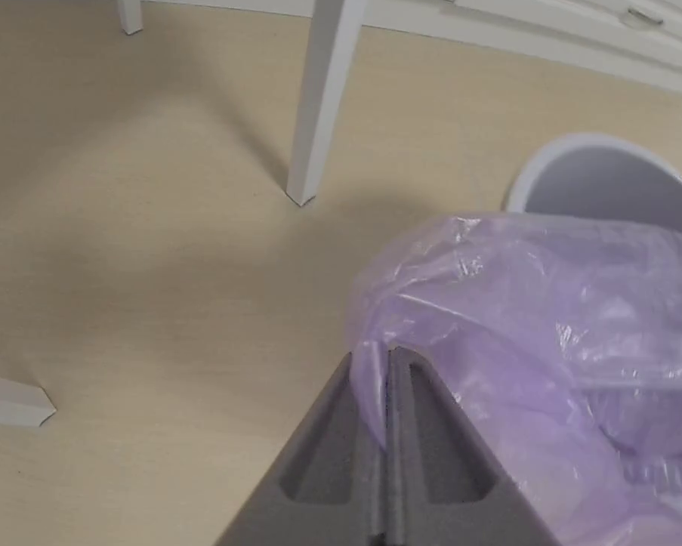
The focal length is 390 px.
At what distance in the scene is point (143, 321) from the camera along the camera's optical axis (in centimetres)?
36.0

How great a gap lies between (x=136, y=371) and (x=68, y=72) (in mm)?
396

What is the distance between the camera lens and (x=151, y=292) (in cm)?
37.0

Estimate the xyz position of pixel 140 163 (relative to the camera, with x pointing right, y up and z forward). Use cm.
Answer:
(-22.9, 11.2, 41.0)

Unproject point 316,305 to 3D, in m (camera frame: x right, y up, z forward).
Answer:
(-0.024, -0.032, 0.398)

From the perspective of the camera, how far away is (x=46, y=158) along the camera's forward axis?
0.387 m

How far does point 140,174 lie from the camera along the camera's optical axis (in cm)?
40.6

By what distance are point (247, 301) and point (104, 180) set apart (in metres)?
0.210

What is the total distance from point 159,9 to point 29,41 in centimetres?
20.7

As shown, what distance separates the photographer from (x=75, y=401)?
32.2cm

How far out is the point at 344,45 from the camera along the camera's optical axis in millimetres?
230

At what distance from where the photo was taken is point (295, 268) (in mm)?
406

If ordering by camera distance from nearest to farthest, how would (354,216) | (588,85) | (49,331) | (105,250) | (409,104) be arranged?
(49,331) → (105,250) → (354,216) → (409,104) → (588,85)

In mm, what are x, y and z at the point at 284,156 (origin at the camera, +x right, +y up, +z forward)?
(-69, 134, 448)

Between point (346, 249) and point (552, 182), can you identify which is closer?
point (552, 182)

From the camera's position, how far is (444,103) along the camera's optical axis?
53.0 cm

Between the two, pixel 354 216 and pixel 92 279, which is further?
pixel 354 216

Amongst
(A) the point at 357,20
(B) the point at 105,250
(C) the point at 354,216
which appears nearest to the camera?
(A) the point at 357,20

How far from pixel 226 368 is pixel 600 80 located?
0.849 m

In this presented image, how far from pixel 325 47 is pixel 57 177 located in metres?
0.350

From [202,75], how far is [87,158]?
18.6 centimetres

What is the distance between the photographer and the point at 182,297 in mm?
375

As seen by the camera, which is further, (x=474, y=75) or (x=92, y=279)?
(x=474, y=75)
